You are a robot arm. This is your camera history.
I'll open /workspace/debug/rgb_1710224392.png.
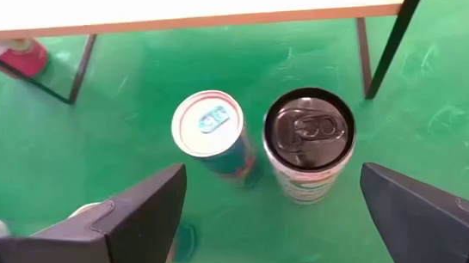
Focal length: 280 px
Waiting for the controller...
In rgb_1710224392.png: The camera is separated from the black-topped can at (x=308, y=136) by 6.5 in.
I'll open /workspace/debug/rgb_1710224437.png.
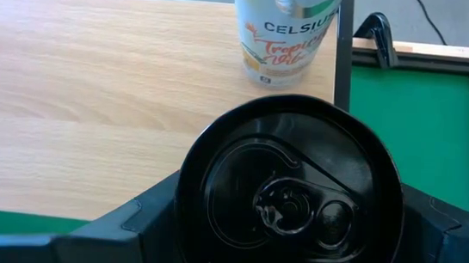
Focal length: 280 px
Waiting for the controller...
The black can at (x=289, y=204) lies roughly 1.3 in from the fingertips.
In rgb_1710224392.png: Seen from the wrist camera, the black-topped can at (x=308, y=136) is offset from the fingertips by 0.8 in right.
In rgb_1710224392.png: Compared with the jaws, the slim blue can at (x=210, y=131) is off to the left.
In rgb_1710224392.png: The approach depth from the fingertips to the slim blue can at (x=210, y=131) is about 3.6 in.
